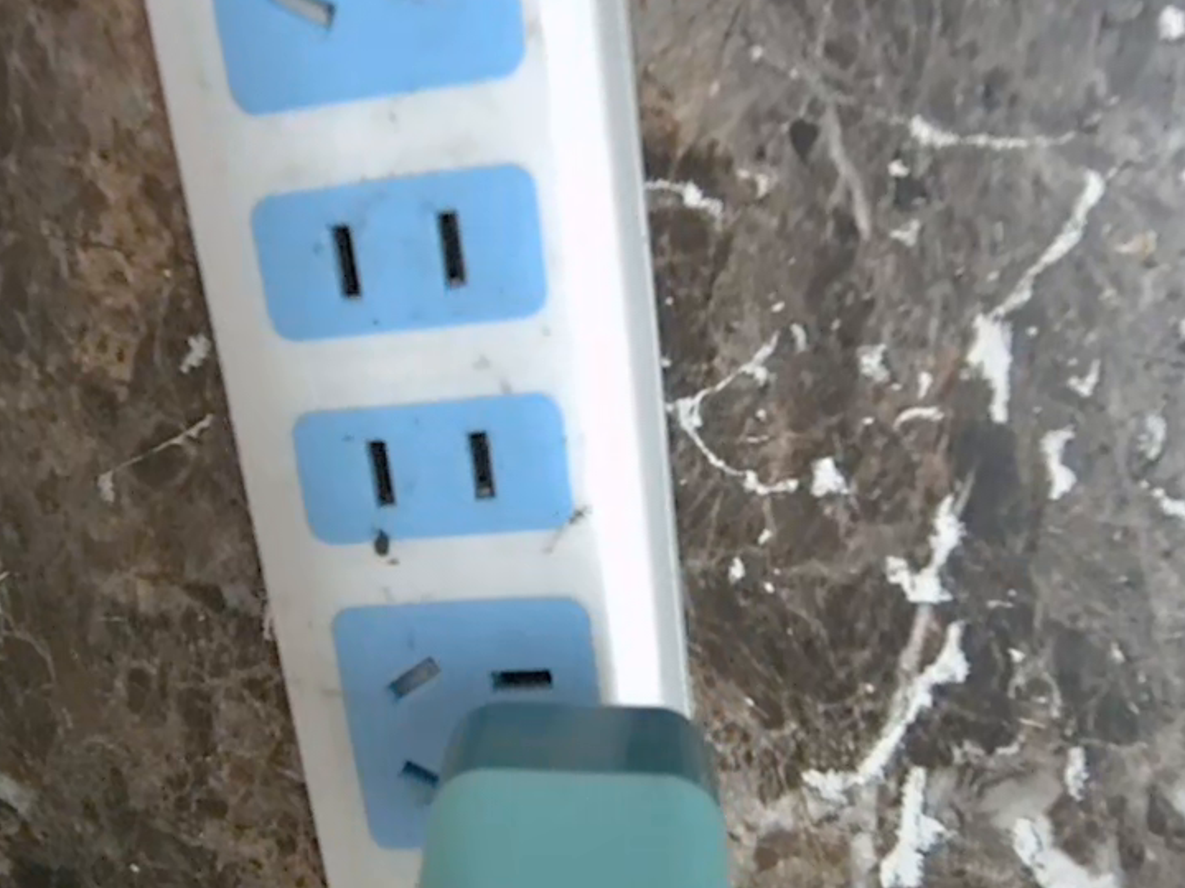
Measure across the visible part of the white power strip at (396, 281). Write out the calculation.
Actual span ≈ 5.2 cm
Opposite edges: (212, 319), (645, 230)
Span in the image = √((645 − 212)² + (319 − 230)²) = 442 px
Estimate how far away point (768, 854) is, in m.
0.17
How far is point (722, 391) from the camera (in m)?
0.15
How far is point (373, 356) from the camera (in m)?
0.13
